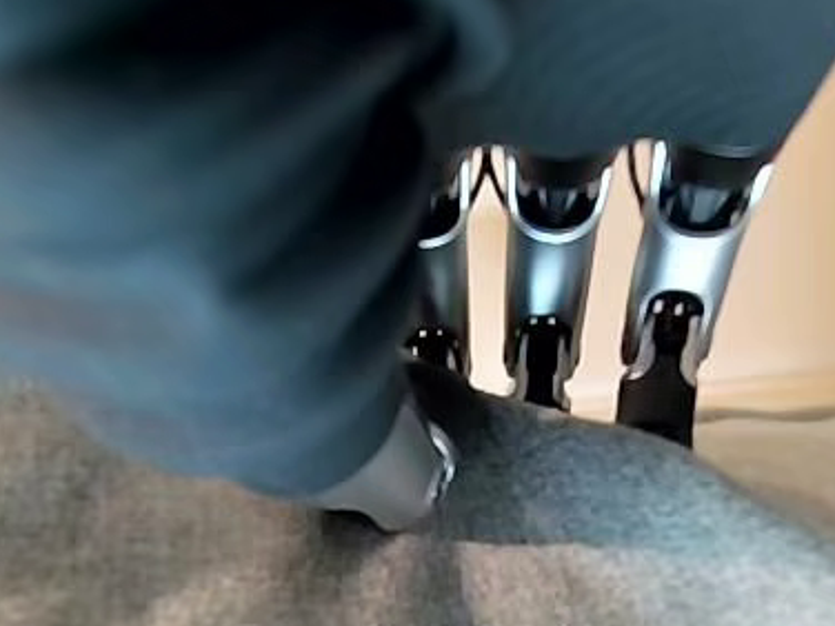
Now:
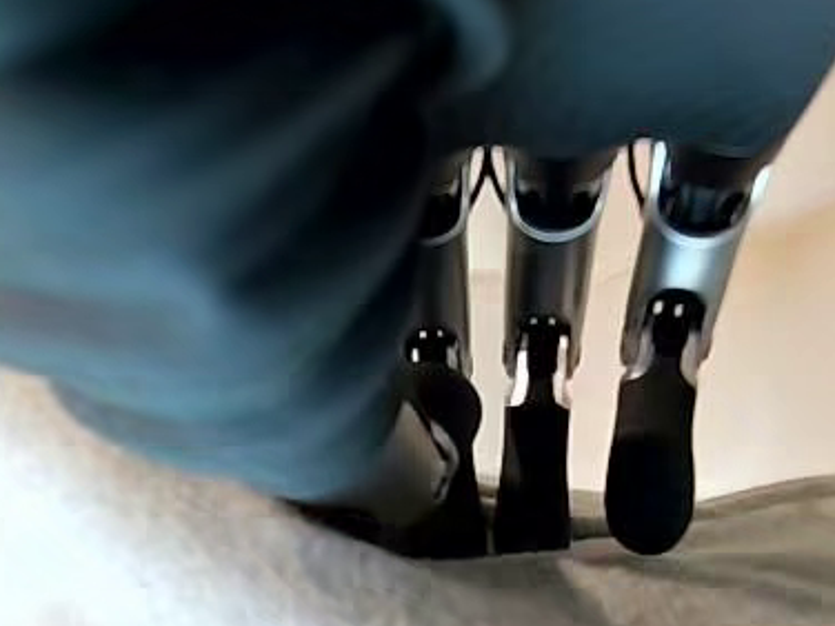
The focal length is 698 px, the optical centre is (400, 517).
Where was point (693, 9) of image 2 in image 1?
on the gripper
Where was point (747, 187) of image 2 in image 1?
on the gripper
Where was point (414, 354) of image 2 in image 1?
on the gripper
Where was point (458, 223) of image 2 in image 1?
on the gripper
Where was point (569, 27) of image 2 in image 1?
on the gripper
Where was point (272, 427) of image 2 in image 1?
on the gripper
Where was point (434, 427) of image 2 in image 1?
on the gripper
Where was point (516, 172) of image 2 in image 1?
on the gripper
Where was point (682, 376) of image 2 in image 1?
on the gripper
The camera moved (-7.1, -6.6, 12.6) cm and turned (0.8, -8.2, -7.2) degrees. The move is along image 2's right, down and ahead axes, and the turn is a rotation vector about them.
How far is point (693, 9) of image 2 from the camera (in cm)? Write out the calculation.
Match in image 1: it moves with the camera, so can't triangulate
Depth by eye ≈ 5.7 cm
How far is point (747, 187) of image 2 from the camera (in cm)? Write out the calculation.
Match in image 1: it moves with the camera, so can't triangulate
Depth by eye ≈ 10.3 cm
